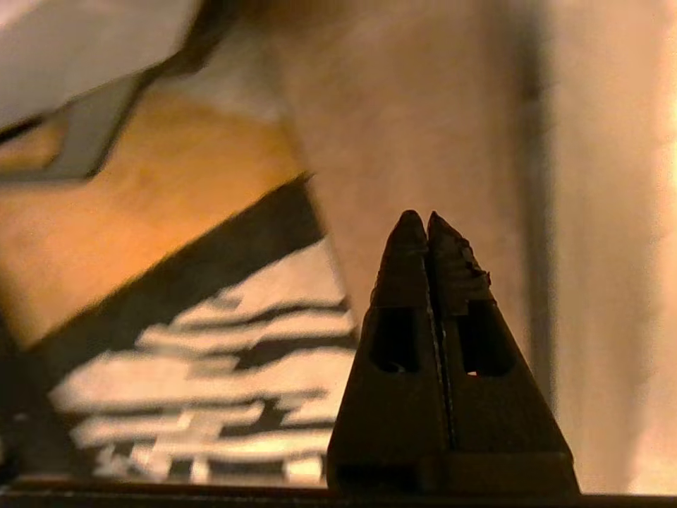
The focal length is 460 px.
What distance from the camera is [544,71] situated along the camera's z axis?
1.559ft

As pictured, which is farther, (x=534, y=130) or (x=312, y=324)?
(x=312, y=324)

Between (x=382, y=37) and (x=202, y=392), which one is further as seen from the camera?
(x=202, y=392)

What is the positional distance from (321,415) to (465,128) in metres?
0.56

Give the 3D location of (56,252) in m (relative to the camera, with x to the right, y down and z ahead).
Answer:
(-0.424, -0.001, 0.726)

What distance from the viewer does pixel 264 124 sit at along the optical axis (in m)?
0.56

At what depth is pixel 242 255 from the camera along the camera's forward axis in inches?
26.18

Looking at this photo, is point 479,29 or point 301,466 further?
point 301,466

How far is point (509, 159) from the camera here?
52.7 centimetres

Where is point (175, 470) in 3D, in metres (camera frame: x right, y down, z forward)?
(-0.338, 0.454, 0.976)

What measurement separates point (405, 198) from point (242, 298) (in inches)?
11.80

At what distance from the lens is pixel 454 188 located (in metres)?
0.56

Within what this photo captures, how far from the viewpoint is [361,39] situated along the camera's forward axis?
1.618 ft

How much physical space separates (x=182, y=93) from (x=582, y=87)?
457mm

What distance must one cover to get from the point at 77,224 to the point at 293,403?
17.53 inches

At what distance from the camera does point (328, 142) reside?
0.56 m

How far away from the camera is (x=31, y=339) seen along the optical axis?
0.84 metres
